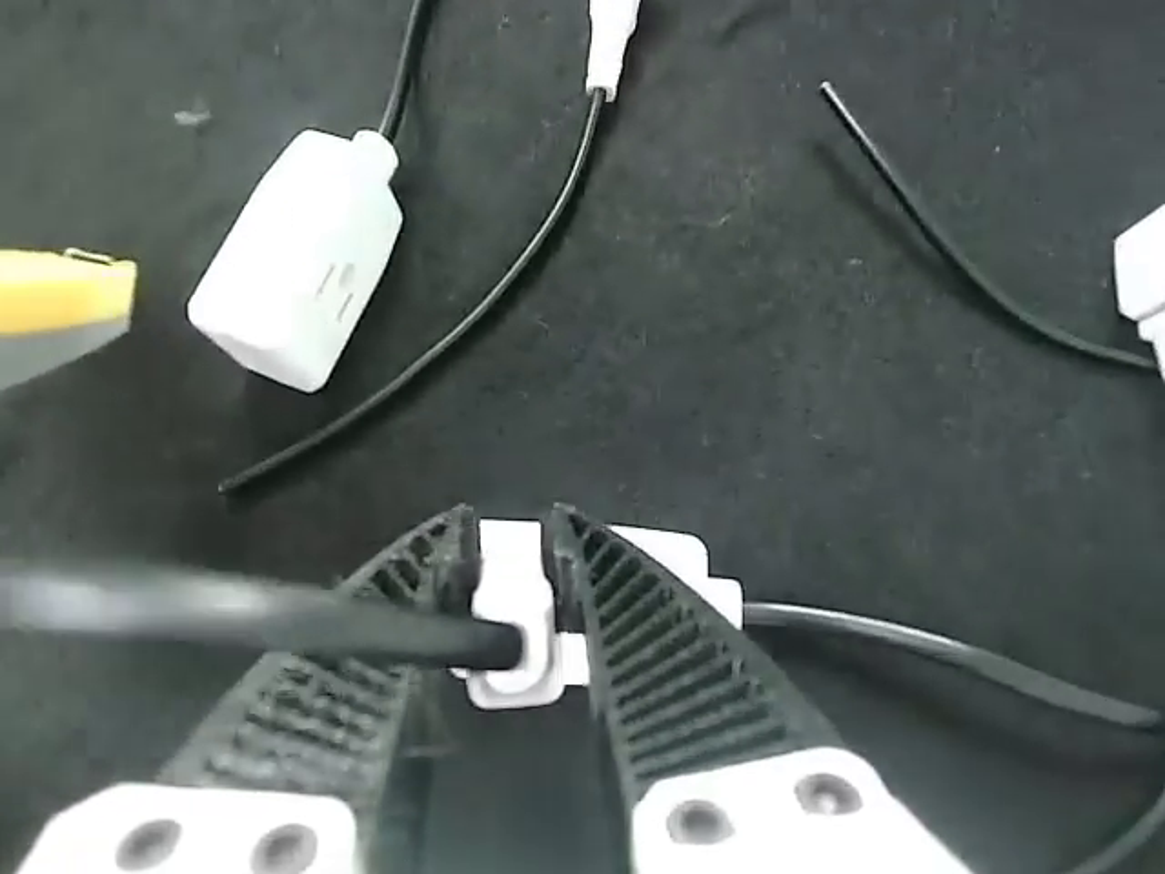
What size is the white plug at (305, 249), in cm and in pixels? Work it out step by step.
Real size ≈ 5.7 cm
Opposite edges: (244, 366), (367, 131)
Size in pixels = √((367 - 244)² + (366 - 131)²) = 265 px
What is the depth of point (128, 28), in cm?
20.9
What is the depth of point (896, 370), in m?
0.180
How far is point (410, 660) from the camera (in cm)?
9.2
